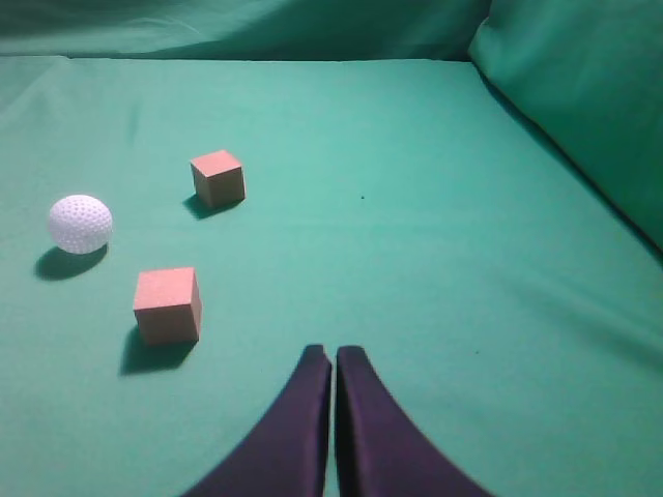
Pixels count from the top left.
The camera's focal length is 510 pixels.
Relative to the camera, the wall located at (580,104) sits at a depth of 41.8cm.
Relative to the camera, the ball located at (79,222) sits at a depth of 32.7cm.
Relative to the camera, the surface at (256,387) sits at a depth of 26.4cm.
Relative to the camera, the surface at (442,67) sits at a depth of 64.0cm.
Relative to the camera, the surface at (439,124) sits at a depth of 50.9cm.
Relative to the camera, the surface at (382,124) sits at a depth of 51.4cm.
